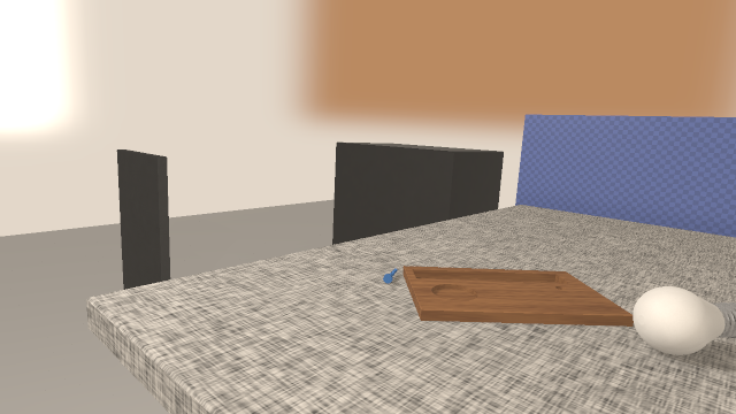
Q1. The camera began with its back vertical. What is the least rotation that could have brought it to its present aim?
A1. 10°.

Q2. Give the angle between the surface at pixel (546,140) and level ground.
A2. 90°.

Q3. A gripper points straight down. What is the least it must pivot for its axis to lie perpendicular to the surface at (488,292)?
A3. 0°.

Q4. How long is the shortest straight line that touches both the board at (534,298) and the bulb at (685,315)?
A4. 19 millimeters.

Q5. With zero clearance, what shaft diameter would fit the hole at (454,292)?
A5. 42 millimeters.

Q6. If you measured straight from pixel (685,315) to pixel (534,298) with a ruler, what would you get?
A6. 116 millimeters.

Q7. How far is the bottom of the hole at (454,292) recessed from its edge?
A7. 5 millimeters.

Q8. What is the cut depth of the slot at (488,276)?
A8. 8 millimeters.

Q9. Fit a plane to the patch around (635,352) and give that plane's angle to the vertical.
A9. 90°.

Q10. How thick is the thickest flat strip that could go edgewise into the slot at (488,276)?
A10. 29 millimeters.

